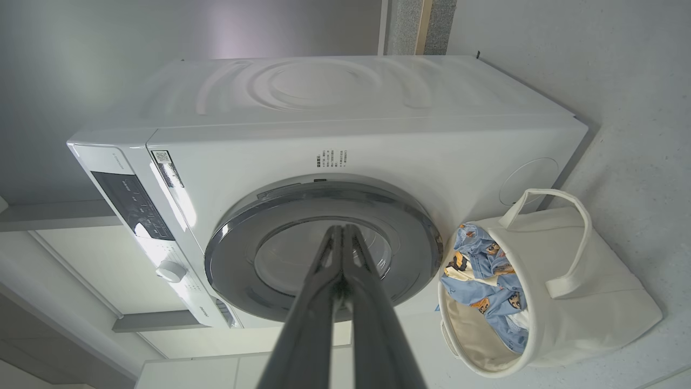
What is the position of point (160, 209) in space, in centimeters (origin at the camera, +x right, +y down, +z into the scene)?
(-32.4, 2.8, 46.5)

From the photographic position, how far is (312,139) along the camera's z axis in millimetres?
395

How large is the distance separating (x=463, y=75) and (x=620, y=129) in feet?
1.056

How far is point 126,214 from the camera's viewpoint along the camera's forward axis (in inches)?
18.57

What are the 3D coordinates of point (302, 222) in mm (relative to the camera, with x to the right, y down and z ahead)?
(-76, 52, 487)

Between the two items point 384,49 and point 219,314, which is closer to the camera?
point 219,314

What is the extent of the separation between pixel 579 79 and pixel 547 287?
394mm

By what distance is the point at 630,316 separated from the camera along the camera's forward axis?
0.346 metres

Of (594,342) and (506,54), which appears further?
(506,54)

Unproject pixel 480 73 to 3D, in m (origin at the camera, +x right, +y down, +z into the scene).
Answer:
(0.329, -0.289, 0.629)

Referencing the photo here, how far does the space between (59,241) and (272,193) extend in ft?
5.288

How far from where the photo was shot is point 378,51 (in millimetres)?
1191

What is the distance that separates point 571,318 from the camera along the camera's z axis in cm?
34.4

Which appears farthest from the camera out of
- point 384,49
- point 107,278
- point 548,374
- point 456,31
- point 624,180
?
point 107,278

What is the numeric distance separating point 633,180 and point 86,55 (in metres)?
1.732

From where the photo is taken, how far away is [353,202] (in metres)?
0.438

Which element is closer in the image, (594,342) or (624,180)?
(594,342)

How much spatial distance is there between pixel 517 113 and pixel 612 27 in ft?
0.643

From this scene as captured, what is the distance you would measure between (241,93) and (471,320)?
69.7cm

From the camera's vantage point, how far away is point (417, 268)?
1.896 feet

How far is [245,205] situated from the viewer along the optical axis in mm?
442

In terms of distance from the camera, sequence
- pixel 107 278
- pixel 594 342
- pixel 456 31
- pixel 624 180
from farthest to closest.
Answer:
pixel 107 278 > pixel 456 31 > pixel 624 180 > pixel 594 342

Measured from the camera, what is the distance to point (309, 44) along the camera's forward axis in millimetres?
1158
